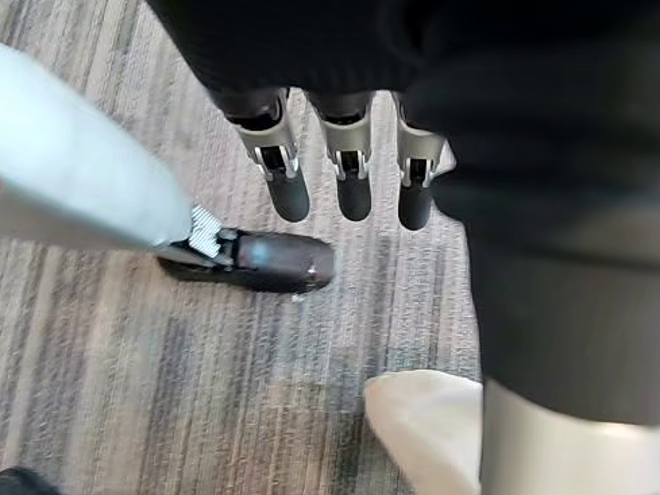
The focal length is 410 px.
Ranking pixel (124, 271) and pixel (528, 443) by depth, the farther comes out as pixel (124, 271).
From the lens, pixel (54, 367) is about 50.4 centimetres away.
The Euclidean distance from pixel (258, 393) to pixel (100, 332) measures 20.0 centimetres.
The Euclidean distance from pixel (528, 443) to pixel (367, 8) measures 7.4 centimetres.
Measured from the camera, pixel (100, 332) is 50.8 centimetres away.
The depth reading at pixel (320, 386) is 47.2 centimetres.
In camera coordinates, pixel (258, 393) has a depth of 47.6 centimetres.
